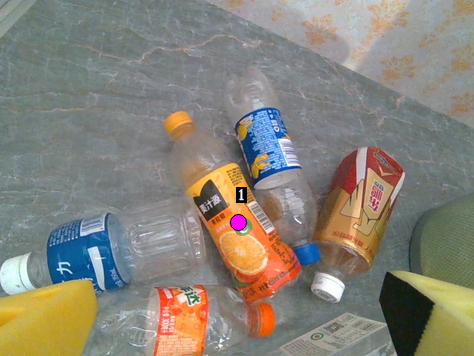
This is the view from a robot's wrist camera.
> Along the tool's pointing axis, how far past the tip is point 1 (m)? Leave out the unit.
0.155
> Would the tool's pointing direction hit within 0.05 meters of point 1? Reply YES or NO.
NO
